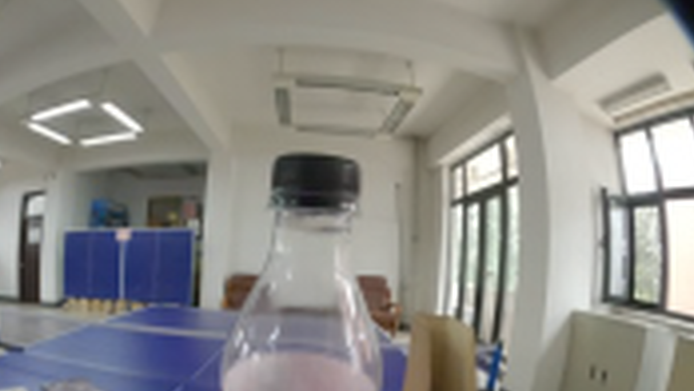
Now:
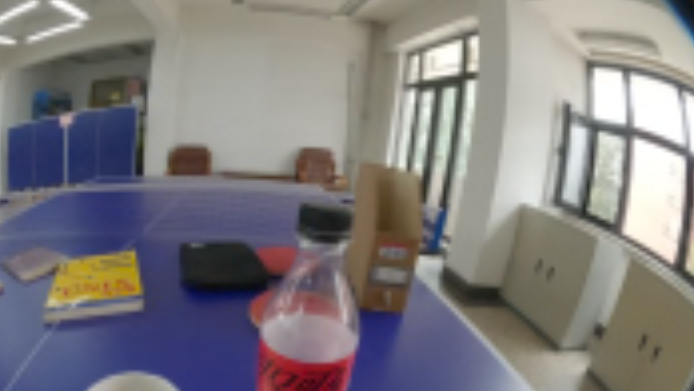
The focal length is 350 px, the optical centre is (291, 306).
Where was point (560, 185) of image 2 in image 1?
[606, 279]
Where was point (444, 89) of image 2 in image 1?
[488, 200]
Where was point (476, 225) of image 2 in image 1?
[530, 340]
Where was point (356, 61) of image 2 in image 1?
[402, 181]
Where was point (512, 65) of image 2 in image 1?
[549, 162]
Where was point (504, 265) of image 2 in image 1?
[559, 378]
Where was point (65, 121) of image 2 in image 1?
[122, 236]
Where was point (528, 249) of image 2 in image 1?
[582, 356]
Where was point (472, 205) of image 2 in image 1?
[525, 321]
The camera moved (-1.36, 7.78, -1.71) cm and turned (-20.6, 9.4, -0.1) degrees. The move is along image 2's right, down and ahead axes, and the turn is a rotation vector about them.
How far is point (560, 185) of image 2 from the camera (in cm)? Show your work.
Same point in image 1: (606, 279)
Lens distortion: too large to triangulate
Estimated depth ≈ 249.3 cm
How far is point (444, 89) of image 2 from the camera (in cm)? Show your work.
Same point in image 1: (488, 200)
Lens distortion: too large to triangulate
Estimated depth ≈ 374.9 cm
